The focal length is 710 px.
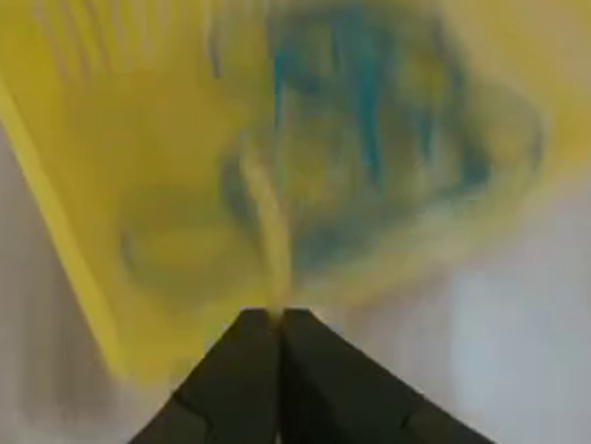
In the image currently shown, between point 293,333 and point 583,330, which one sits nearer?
point 293,333

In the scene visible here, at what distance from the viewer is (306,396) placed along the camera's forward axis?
82 millimetres

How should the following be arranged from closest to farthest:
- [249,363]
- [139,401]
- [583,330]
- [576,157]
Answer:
[249,363] → [576,157] → [139,401] → [583,330]

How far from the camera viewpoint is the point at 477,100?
0.236m

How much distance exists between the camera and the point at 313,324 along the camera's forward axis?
0.331ft

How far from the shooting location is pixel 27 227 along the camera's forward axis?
21.0cm

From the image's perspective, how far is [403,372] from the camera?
21.1 centimetres

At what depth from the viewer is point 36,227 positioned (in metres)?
0.211

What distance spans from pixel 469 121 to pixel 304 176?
0.056 m

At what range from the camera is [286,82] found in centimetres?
23.1

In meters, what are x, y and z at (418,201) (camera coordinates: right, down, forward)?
(0.036, -0.006, 0.222)

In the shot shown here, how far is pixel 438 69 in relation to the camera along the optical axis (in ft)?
0.785

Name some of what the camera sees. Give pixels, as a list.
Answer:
- thin yellow strand (269, 229)

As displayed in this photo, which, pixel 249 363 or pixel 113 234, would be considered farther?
pixel 113 234

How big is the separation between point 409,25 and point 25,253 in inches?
5.71

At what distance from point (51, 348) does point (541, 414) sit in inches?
5.58

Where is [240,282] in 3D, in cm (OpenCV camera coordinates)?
(-1.7, 1.7, 20.7)

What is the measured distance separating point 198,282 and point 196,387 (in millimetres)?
132
